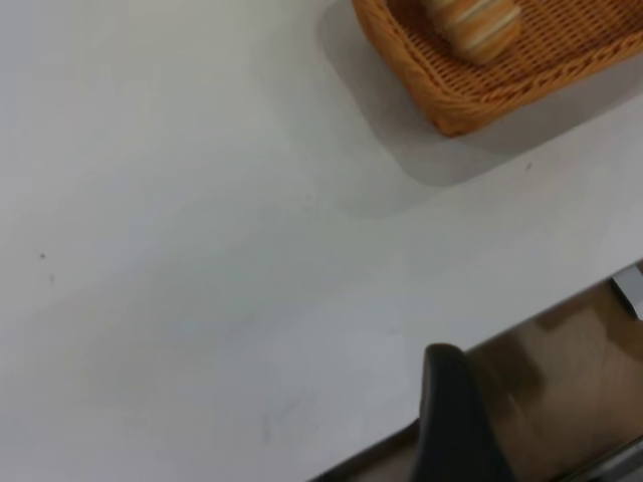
> Depth to point (390, 28), please.
40.6 cm
> Tell me: point (458, 84) or point (53, 435), which is nearer the camera?
Point (53, 435)
> Which one is closer up, point (140, 341) or point (130, 112)?
Point (140, 341)
> Measure the straight-line distance from point (140, 341) to point (53, 435).
7.1 cm
> Tell me the distance from the camera to point (108, 195).
44.0 cm
> Please verify whether the lens is less than 20 cm from point (312, 367). (Y/N)
N
